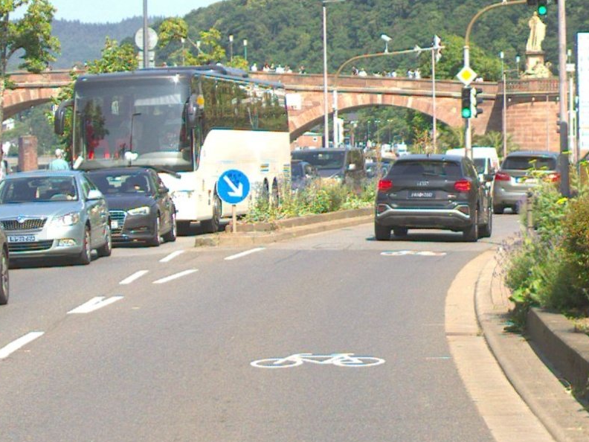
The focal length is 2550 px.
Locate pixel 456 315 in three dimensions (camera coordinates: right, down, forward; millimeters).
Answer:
(1567, 905, 24760)

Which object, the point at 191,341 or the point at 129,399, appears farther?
the point at 191,341

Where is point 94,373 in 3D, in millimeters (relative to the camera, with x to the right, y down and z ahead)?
(-1487, 1124, 18884)

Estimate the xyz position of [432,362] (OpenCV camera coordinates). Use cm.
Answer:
(103, 104, 1899)

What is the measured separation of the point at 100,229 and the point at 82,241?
44cm

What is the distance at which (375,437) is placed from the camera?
45.9 ft

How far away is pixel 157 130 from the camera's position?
174 ft

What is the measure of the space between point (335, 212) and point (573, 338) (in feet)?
108

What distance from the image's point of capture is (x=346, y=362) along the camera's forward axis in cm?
1914

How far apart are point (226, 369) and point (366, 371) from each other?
1.16 meters

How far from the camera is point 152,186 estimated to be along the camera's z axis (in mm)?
46840

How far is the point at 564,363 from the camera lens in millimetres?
18077

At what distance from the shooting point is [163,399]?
16762 millimetres

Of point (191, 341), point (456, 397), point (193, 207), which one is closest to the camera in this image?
point (456, 397)

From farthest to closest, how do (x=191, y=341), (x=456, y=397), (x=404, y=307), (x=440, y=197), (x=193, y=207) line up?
1. (x=193, y=207)
2. (x=440, y=197)
3. (x=404, y=307)
4. (x=191, y=341)
5. (x=456, y=397)

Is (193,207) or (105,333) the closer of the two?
(105,333)

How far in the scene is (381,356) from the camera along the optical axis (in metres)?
20.0

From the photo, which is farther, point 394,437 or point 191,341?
point 191,341

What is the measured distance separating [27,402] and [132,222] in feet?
90.3

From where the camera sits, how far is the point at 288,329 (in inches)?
923

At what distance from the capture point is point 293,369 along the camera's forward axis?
1878 cm

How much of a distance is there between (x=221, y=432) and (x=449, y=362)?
4750 mm

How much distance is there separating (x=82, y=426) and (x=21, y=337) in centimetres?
840
